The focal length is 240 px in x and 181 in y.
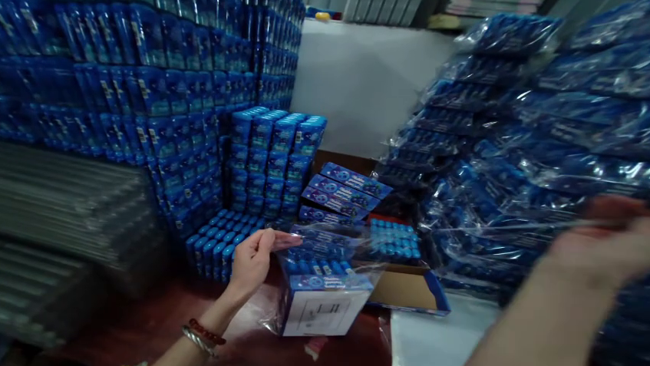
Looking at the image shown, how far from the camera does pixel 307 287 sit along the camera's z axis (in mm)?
340

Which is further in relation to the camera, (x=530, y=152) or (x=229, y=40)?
(x=530, y=152)

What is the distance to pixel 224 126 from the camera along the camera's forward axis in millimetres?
472

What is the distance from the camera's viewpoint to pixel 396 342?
0.440 meters

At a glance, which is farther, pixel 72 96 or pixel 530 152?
pixel 530 152

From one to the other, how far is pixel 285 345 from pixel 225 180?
0.450 metres

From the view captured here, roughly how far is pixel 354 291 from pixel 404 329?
0.764 feet

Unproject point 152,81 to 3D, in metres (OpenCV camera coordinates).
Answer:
(-0.203, -0.161, 0.265)

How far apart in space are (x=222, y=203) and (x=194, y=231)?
0.413 ft

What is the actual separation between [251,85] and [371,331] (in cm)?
71.4

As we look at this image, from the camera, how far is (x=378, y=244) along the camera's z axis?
0.630m

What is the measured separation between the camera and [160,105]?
0.941 ft

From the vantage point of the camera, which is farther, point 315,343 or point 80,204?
point 315,343

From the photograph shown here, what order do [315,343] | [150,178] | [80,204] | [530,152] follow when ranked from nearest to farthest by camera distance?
[80,204], [150,178], [315,343], [530,152]

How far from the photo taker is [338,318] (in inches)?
15.47

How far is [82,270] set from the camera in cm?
28.8

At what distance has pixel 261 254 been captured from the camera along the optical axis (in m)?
0.302

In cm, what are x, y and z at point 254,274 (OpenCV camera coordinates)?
(-8.8, 15.3, 28.2)

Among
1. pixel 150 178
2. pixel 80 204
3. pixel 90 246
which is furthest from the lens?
pixel 150 178

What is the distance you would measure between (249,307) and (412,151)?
69.9 cm

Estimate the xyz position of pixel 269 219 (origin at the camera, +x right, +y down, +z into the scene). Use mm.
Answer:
(-132, 116, 552)

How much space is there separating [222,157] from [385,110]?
0.628 meters

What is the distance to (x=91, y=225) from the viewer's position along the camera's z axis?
248 mm
